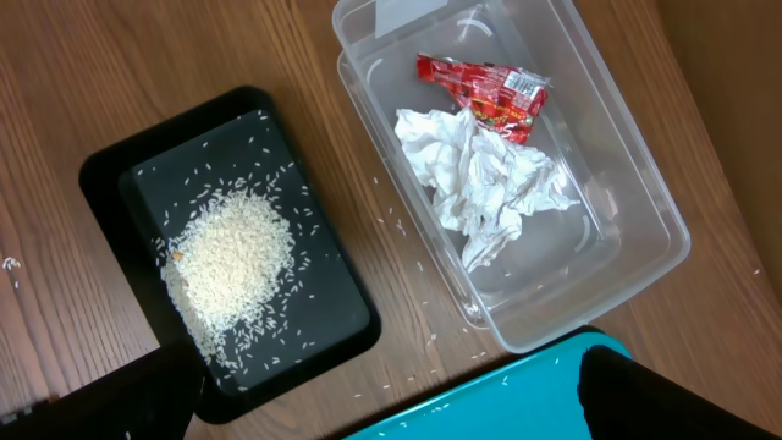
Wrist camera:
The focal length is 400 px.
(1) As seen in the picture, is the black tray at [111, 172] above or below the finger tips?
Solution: above
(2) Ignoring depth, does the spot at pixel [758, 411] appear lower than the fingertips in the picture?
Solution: yes
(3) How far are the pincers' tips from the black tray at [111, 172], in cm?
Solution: 39.6 centimeters
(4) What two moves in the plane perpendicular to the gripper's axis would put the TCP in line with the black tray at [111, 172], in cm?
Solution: left: 26.8 centimeters and down: 5.1 centimeters
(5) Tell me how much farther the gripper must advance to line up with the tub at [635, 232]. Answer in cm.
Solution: 27.0 centimeters
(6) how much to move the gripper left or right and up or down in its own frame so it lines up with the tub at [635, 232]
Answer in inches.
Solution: right: 9.3 inches and down: 4.2 inches
